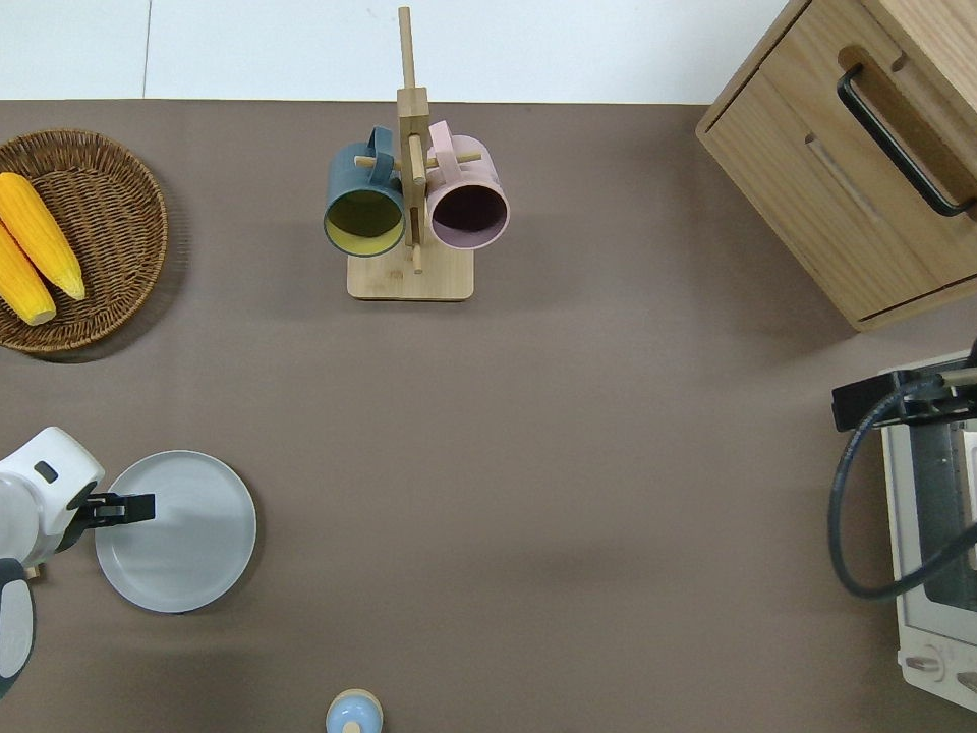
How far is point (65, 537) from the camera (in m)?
0.651
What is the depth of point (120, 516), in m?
0.701
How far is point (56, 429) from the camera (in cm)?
62.8
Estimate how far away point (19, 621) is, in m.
0.533
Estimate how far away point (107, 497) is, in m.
0.735
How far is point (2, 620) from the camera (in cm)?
51.1
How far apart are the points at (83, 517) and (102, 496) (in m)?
0.054
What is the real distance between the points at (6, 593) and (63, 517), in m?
0.099
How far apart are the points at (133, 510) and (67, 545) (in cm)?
6.7
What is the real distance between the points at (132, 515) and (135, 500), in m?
0.016
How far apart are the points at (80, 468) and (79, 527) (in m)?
0.092
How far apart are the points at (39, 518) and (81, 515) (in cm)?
8.6
